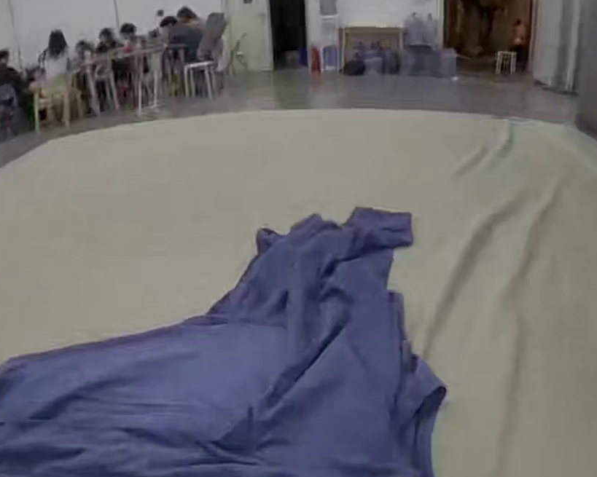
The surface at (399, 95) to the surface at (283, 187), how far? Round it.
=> 169 inches
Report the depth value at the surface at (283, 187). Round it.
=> 28 inches
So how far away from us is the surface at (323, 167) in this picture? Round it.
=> 31 inches
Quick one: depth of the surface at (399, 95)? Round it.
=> 179 inches
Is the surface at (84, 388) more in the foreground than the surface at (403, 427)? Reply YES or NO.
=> NO
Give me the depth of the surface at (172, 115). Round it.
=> 169 inches
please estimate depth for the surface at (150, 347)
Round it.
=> 15 inches
